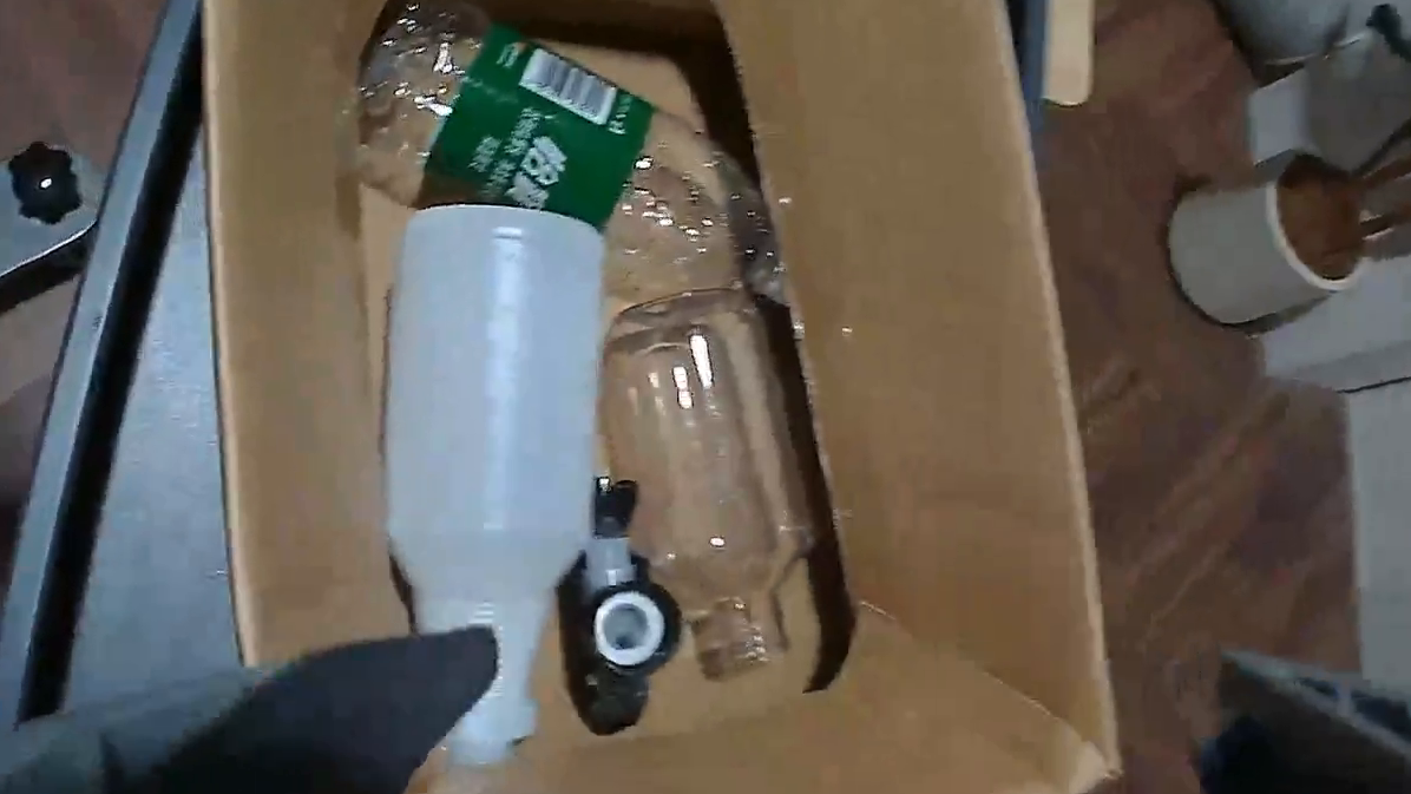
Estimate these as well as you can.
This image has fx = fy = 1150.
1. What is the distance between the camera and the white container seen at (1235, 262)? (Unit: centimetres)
169.8 centimetres
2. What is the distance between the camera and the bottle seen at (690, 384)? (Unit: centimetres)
43.1 centimetres
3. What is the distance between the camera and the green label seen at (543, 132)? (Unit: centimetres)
39.7 centimetres
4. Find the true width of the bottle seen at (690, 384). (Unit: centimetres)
6.0 centimetres
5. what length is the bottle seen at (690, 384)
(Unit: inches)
5.6 inches
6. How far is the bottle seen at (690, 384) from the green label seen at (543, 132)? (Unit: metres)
0.107 metres
